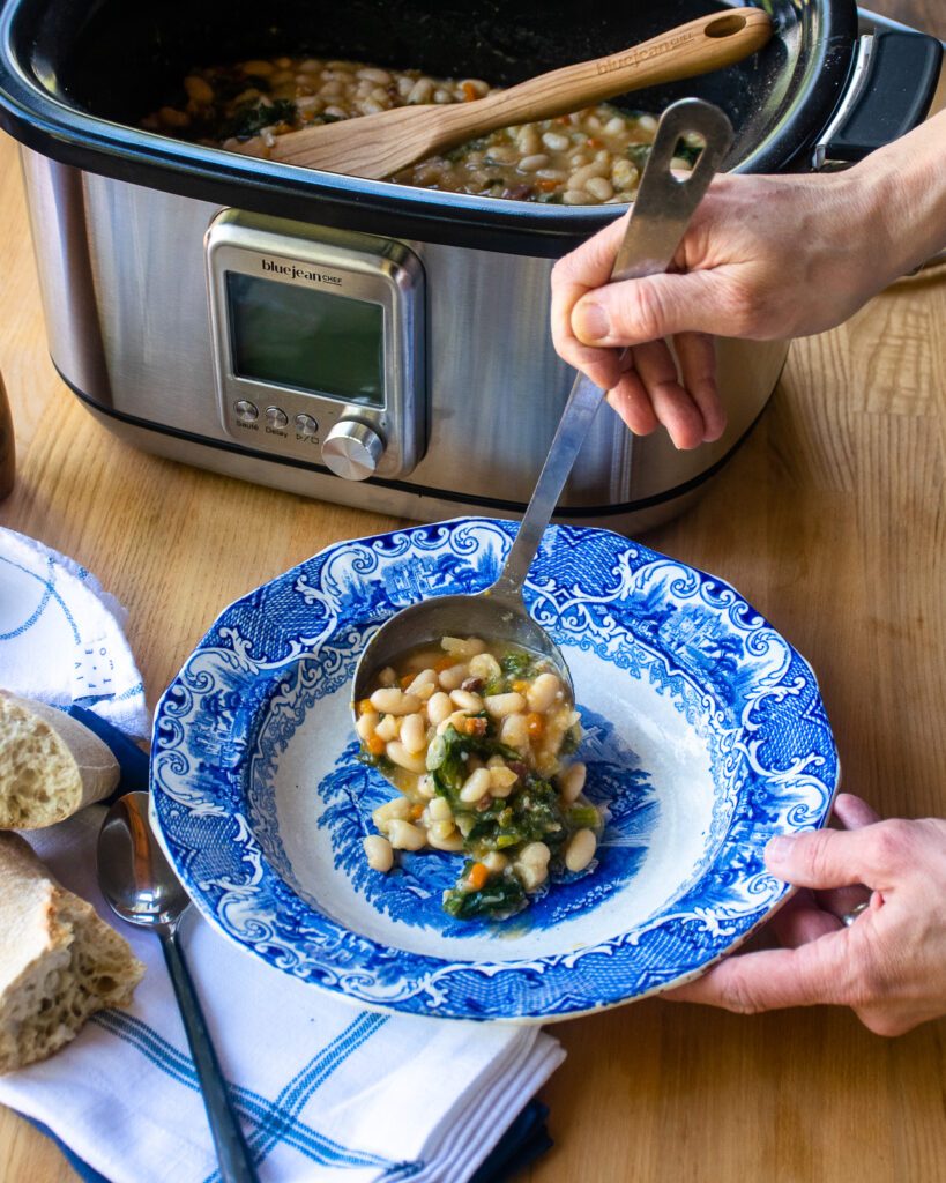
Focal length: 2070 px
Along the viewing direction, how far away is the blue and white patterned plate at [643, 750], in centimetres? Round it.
84 centimetres.

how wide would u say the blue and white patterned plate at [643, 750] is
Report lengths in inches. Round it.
10 inches.

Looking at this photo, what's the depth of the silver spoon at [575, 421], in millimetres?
808 millimetres.

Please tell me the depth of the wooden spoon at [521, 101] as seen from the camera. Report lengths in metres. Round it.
0.89 metres.

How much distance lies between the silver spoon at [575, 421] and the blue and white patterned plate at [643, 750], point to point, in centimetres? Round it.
14 centimetres.

